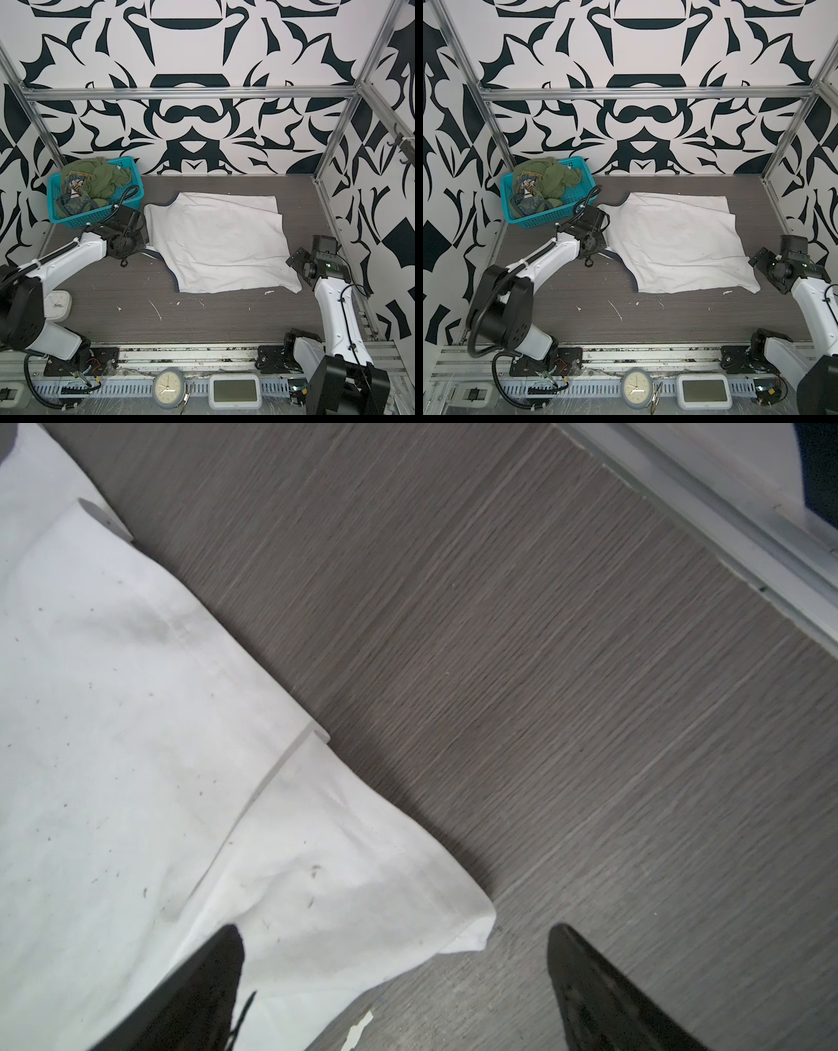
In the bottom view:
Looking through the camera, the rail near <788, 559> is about 16.0 centimetres away.
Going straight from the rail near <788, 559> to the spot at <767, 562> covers 0.7 centimetres.
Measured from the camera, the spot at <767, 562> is 16.1 centimetres away.
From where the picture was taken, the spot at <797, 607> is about 15.9 centimetres away.
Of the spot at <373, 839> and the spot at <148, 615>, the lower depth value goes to the spot at <373, 839>.
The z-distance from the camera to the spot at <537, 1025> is 17.2 centimetres.
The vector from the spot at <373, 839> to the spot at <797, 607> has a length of 21.3 centimetres.
